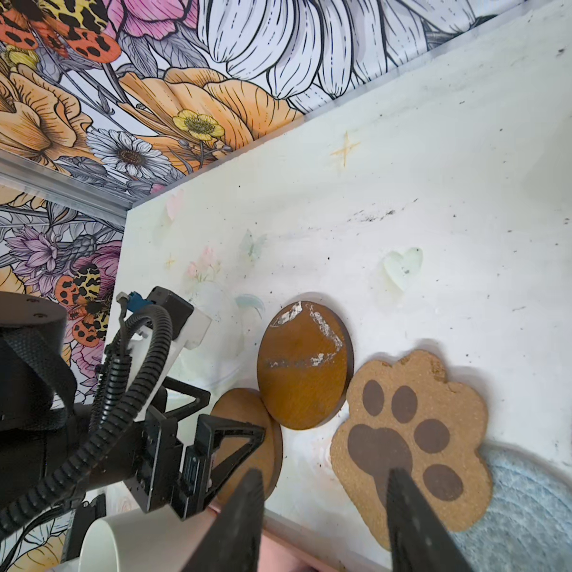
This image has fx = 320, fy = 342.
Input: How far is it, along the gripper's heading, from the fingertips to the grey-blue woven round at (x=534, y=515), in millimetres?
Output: 49
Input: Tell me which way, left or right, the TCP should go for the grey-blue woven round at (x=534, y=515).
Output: right
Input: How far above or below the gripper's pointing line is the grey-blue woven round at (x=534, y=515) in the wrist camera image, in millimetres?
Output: 95 down
